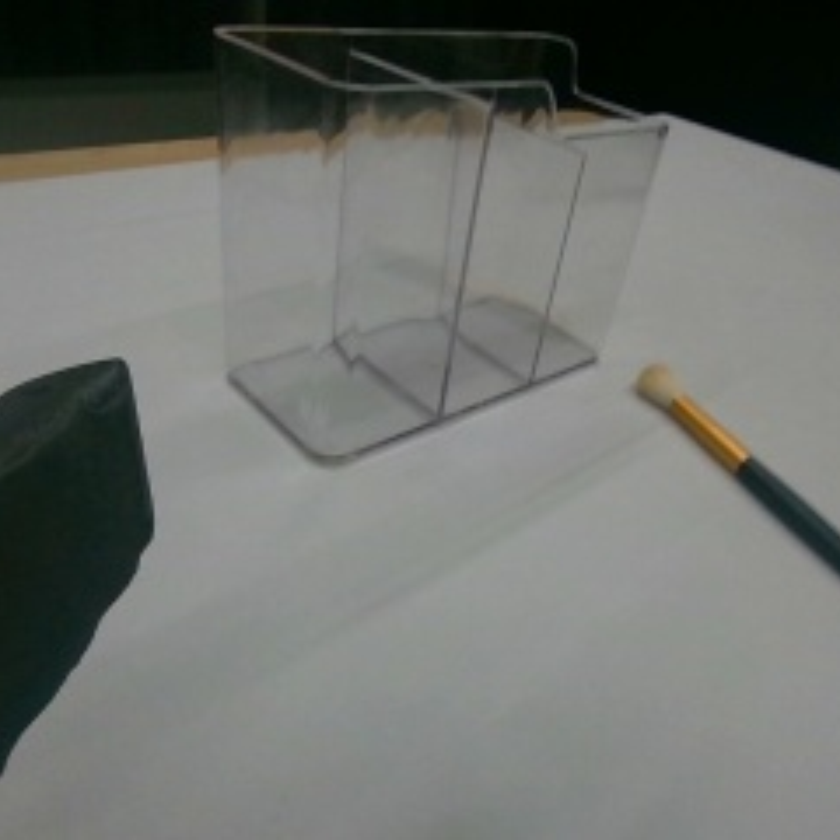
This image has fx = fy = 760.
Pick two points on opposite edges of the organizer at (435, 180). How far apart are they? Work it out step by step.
Real size ≈ 13.1 cm
Edge pixels: (222, 243), (631, 243)
Apparent size = 631 - 222 = 409 px
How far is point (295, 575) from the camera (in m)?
0.179
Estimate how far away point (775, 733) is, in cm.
16.1
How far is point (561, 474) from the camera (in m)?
0.226
